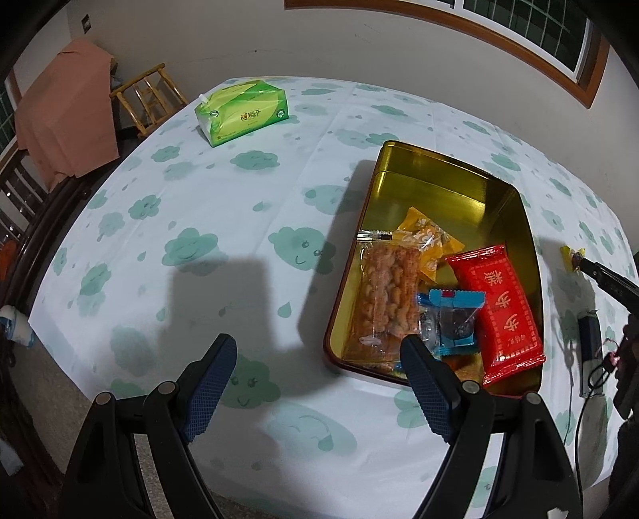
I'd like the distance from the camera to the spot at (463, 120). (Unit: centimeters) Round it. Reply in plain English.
In camera coordinates, the spot at (463, 120) has a depth of 38 cm.
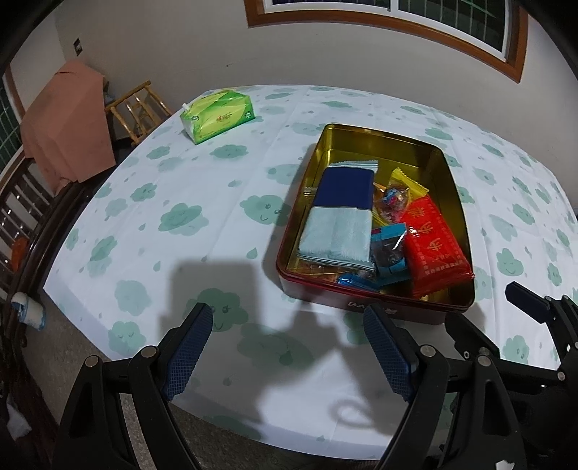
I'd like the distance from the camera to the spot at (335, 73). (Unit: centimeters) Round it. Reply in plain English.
In camera coordinates, the spot at (335, 73) has a depth of 91 cm.
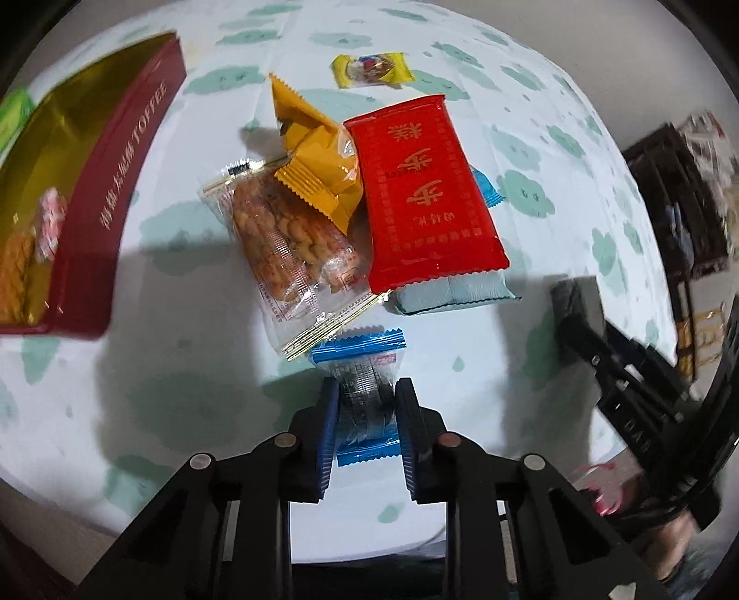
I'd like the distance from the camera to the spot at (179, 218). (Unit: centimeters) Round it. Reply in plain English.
In camera coordinates, the spot at (179, 218) has a depth of 13 cm.
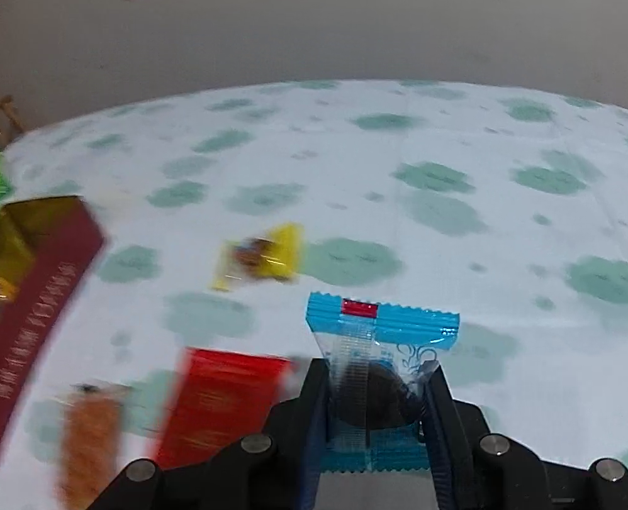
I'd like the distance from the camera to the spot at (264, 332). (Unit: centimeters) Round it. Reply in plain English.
In camera coordinates, the spot at (264, 332) has a depth of 23 cm.
